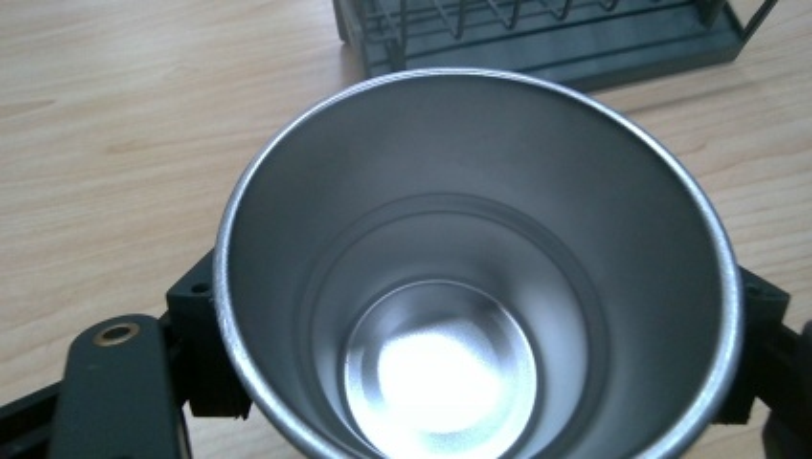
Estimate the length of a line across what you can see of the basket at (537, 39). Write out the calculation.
Actual size ≈ 23.1 cm
Edges: (353, 45), (744, 45)
Size in the image = 744 - 353 = 391 px
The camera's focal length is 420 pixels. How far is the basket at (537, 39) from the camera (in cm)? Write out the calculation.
Distance = focal length · actual size / size in the image = 420 · 23.1 / 391 = 24.8 cm
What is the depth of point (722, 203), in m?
0.200
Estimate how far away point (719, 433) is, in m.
0.140
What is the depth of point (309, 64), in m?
0.265
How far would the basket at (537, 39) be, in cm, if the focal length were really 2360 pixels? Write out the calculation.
Distance = focal length · actual size / size in the image = 2360 · 23.1 / 391 = 139.4 cm
